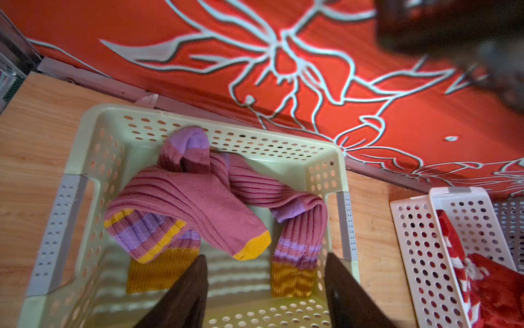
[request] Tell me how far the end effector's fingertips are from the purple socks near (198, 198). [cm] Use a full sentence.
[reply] From the fingertips, the distance to the purple socks near (198, 198) comes to 12.2 cm.
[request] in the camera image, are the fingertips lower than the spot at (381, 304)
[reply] No.
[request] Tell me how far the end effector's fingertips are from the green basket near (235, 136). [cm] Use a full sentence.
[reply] From the fingertips, the distance to the green basket near (235, 136) comes to 15.7 cm.
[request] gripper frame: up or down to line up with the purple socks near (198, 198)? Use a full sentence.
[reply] In the gripper frame, the vertical direction toward the purple socks near (198, 198) is down.
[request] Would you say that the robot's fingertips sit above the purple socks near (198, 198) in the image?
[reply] No.
